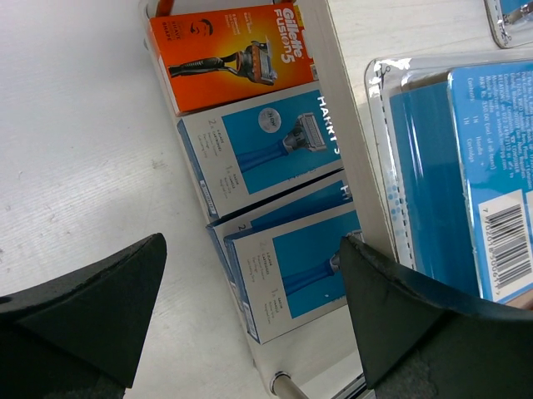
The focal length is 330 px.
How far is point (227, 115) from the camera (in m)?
0.35
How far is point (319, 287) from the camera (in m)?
0.36
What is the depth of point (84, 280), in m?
0.09
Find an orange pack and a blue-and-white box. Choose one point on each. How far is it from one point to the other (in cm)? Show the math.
Orange pack: pixel (226, 56), depth ≈ 36.3 cm
Blue-and-white box: pixel (258, 147), depth ≈ 36.7 cm
Offset across the image ≈ 10.8 cm
Depth offset = 36.7 − 36.3 = 0.4 cm
Total distance = √(offset across the image² + depth offset²) = √(10.8² + 0.4²) = 10.8 cm
